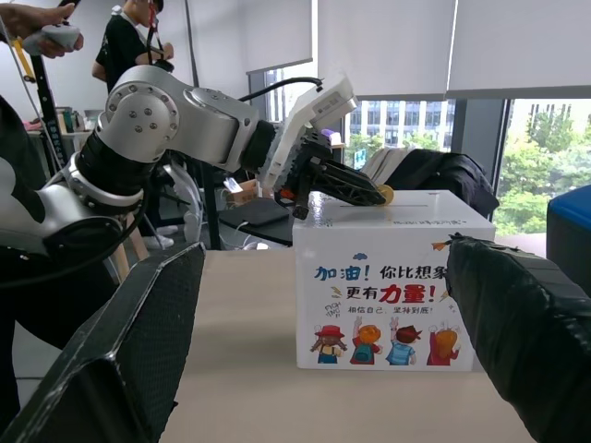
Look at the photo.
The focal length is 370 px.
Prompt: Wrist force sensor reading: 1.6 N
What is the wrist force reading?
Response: 1.6 N

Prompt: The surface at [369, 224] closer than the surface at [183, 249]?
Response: no

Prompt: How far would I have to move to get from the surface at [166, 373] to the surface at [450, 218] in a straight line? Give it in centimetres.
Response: approx. 26.9 cm

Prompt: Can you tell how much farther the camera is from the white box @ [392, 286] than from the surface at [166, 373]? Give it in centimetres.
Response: approx. 22.2 cm

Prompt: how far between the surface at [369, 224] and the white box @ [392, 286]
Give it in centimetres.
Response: approx. 5.3 cm

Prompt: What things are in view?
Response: Robot arm, white box, gold coin, table, windows, person

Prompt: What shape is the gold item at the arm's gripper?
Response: Round and flat

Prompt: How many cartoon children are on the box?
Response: Four

